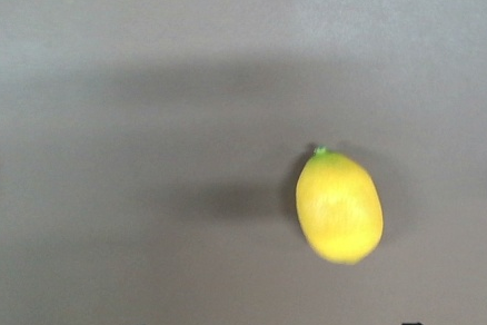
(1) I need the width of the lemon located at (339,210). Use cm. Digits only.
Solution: 6.8
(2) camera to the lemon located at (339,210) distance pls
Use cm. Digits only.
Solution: 29.4
